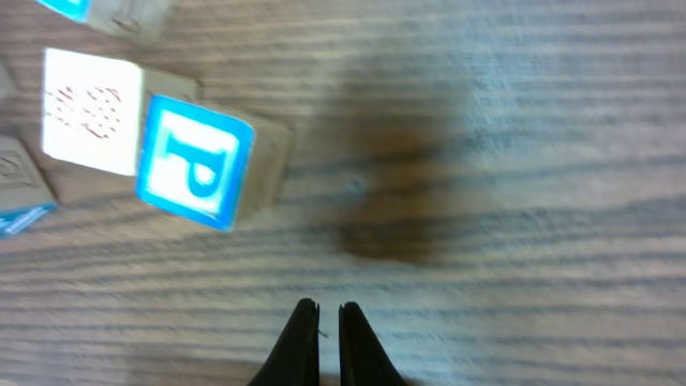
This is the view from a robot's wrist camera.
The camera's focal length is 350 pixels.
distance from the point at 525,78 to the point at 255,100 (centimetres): 8.4
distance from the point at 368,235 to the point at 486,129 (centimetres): 4.9
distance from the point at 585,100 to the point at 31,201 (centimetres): 19.3
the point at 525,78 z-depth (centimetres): 10.0
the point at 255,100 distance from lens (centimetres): 11.7
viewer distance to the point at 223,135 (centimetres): 8.9
